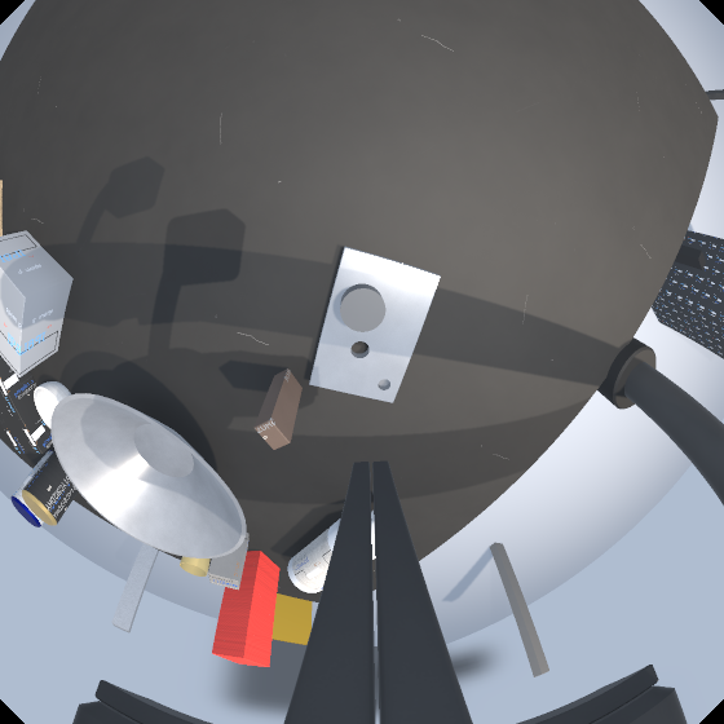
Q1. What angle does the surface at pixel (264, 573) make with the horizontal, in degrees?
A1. Approx. 90 degrees.

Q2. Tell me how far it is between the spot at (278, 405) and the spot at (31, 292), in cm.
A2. Approx. 26.0 centimeters.

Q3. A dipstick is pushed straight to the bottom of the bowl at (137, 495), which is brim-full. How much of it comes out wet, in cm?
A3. Approx. 7.1 centimeters.

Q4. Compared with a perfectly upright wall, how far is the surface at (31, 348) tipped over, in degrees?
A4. Approx. 0 degrees.

